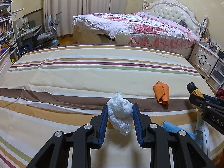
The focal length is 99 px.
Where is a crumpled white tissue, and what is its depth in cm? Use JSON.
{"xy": [120, 112], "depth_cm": 10.8}
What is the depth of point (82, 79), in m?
0.204
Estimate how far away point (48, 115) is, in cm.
13.0
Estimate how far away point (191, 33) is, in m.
1.204
